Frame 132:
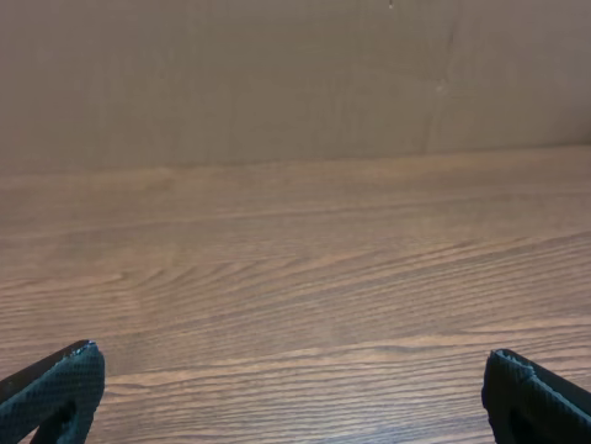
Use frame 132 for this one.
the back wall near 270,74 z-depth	21.5 in
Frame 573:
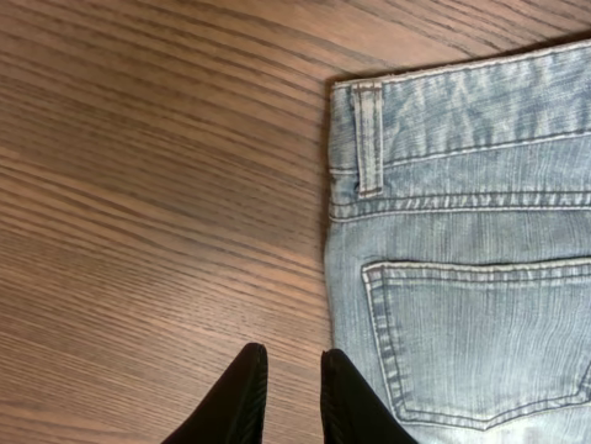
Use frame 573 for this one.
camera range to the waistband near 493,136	7.7 in
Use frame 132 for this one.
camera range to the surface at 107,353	12.0 in
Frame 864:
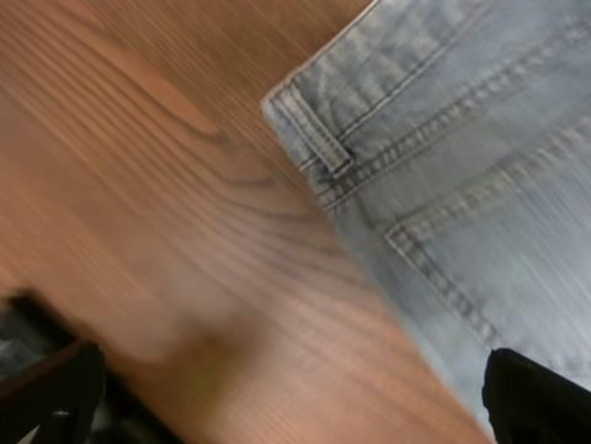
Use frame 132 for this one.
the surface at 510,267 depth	16.0 in
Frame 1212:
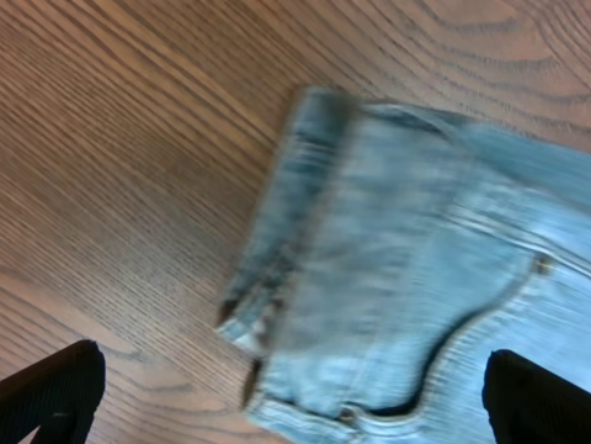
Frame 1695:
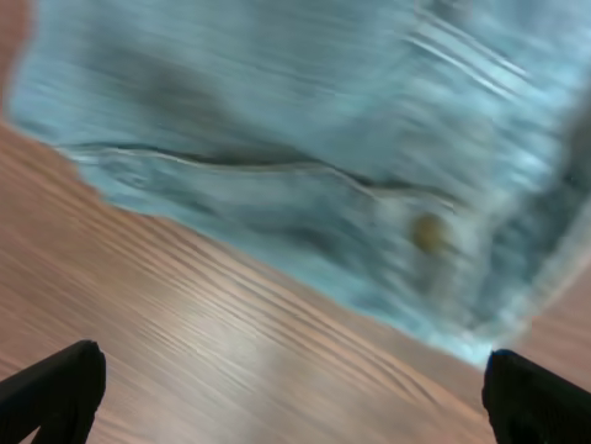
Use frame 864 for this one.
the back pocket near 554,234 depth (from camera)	7.7 in
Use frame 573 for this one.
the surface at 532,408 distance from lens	10.0 in
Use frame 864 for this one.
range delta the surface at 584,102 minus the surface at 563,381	4.1 in
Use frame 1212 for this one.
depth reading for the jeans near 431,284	9.4 in
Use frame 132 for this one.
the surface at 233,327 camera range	13.0 in
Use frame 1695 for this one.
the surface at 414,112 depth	7.9 in
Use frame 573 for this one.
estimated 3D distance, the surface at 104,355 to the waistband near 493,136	10.0 in
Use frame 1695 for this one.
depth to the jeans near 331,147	8.3 in
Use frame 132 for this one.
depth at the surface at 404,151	25.8 in
